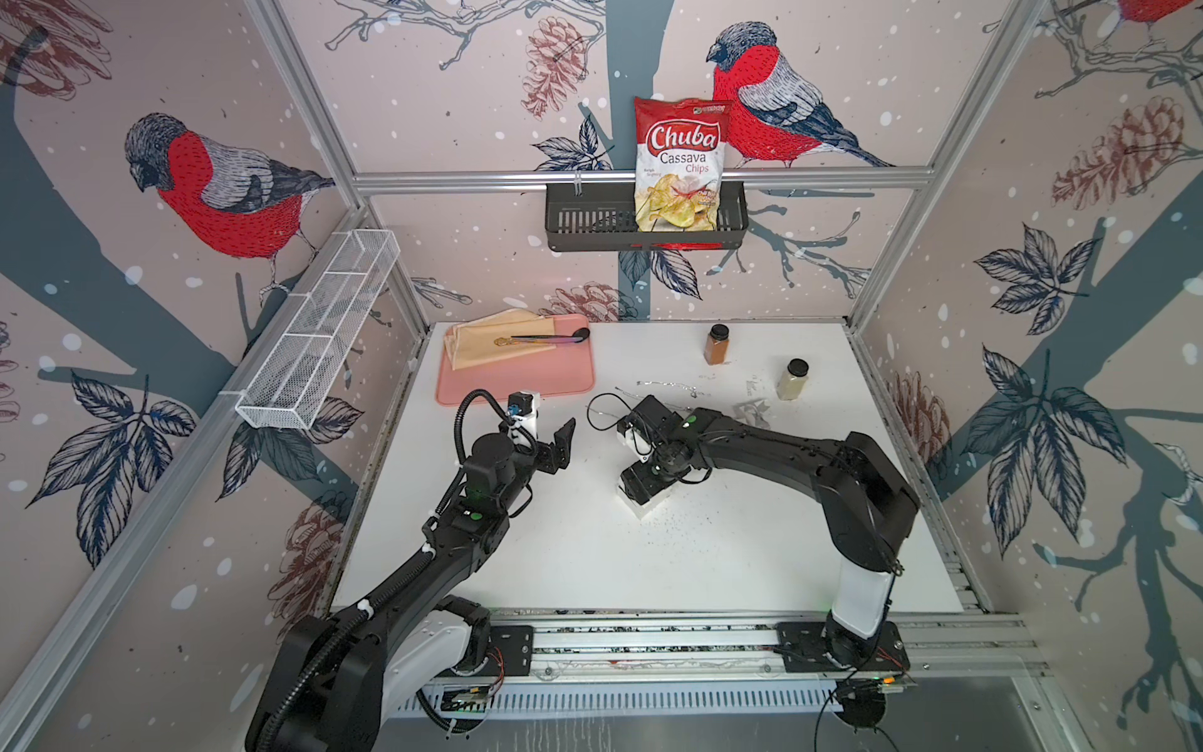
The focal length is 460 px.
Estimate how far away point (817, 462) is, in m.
0.518
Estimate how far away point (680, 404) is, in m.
1.080
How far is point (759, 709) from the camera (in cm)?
70.2
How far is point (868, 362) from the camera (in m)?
1.203
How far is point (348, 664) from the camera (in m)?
0.403
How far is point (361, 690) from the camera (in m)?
0.398
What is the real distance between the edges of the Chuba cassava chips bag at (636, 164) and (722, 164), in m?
0.164
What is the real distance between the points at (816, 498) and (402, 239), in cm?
101.9
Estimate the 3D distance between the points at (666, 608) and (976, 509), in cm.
61.4
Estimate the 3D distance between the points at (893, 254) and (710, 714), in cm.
101.7
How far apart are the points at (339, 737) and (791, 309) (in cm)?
120.9
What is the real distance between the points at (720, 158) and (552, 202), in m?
0.342
